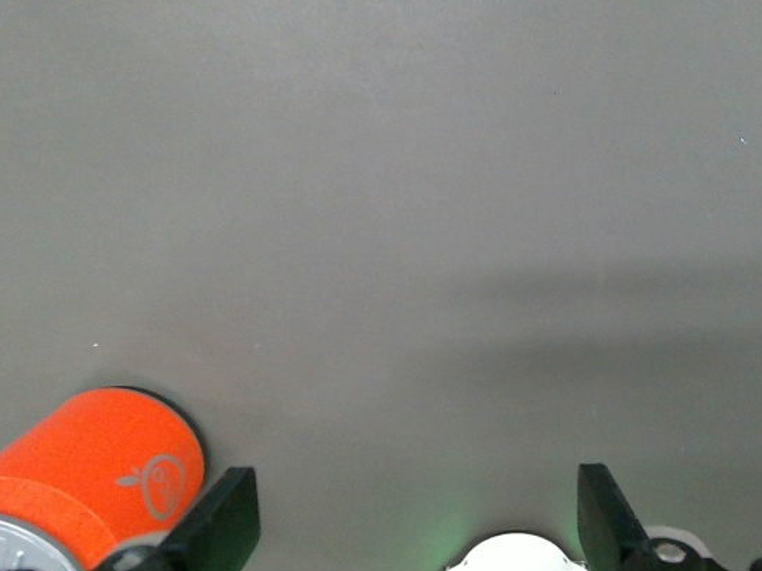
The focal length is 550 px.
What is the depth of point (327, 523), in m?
0.68
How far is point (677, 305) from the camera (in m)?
0.59
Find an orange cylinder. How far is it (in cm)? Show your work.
Position in the image: (108, 471)
Endpoints: (30, 532), (182, 416)
Apparent size = √((182 - 30)² + (532 - 416)²) = 191 px
Physical size ≈ 18.3 cm
Depth = focal length × physical size / apparent size = 550 × 18.3 / 191 = 52.7 cm
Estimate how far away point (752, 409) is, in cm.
62.5
